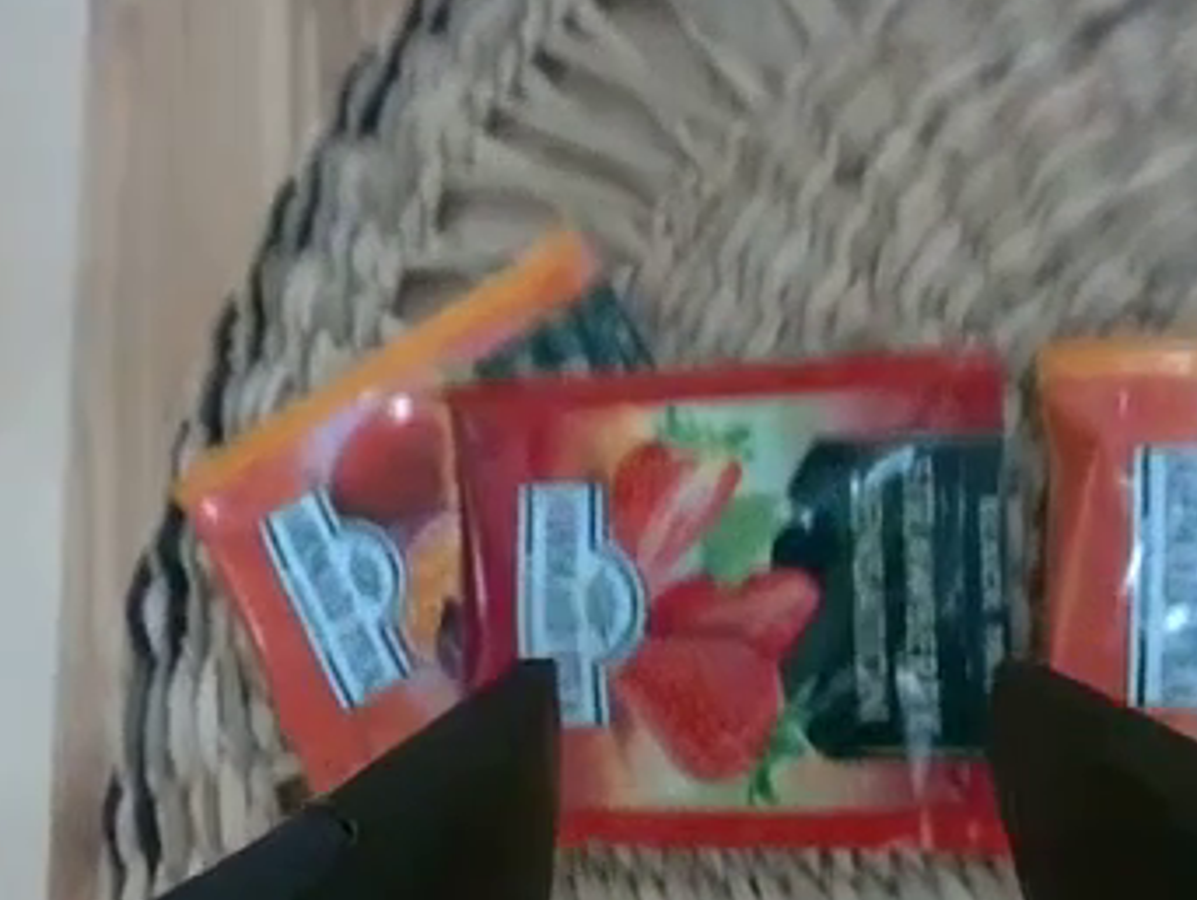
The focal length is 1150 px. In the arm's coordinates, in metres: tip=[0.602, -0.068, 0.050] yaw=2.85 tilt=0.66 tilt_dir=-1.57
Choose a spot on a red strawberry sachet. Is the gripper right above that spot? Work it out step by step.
Red strawberry sachet: pixel (740, 520)
Going straight down, the gripper lands at: (827, 731)
Gap right in the image ≈ -0.010 m
Gap up in the image ≈ 0.027 m
Image right, in the arm's axes = (cos(yaw), sin(yaw)) = (cos(2.85), sin(2.85)) = (-0.958, 0.287)
Image up, in the arm's axes = (-sin(yaw), cos(yaw)) = (-0.287, -0.958)
Move = gap right · image right + gap up · image up = -0.010 · (-0.958, 0.287) + 0.027 · (-0.287, -0.958) = (0.002, -0.029) m
New position = tip + move = (0.602, -0.068) + (0.002, -0.029) = (0.604, -0.097) m
Length of the move = √(0.002² + (-0.029)²) = 0.029 m
Lined up (within 0.02 m)? 0.029 ≥ 0.02, so no
